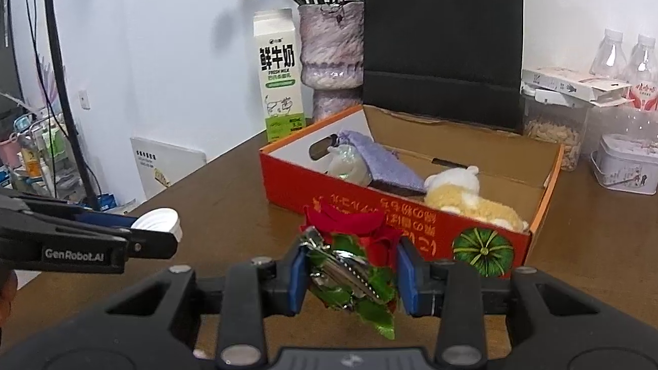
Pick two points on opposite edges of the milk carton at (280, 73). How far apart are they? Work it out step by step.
Actual size: about 7.0 cm
Edge pixels: (259, 77), (300, 71)
Apparent size = sqrt((300 - 259)^2 + (77 - 71)^2) = 41 px
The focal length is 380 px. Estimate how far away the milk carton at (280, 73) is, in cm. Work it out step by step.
Depth = focal length * actual size / apparent size = 380 * 7.0 / 41 = 64.9 cm
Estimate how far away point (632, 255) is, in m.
0.326
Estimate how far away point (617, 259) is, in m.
0.325
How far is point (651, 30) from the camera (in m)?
0.448
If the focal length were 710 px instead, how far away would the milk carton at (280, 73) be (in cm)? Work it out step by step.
Depth = focal length * actual size / apparent size = 710 * 7.0 / 41 = 121.2 cm
